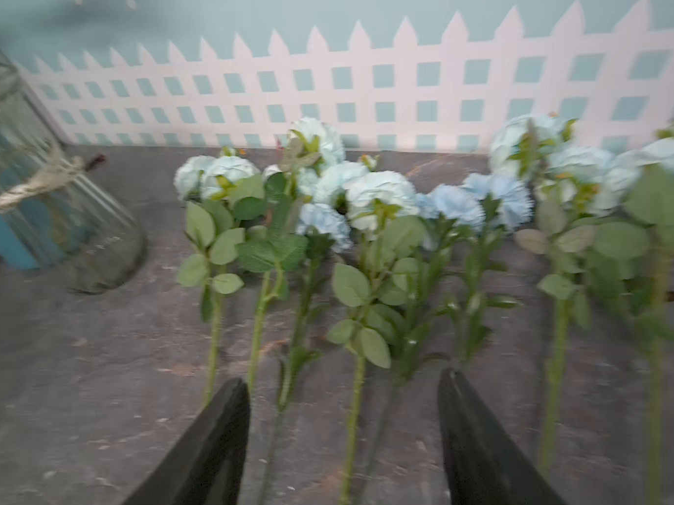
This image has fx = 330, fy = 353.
TCP advance needed to reach the stem at (561, 317)	0.138 meters.
lateral gap from the gripper to the stem at (561, 317)	Right: 0.176 meters.
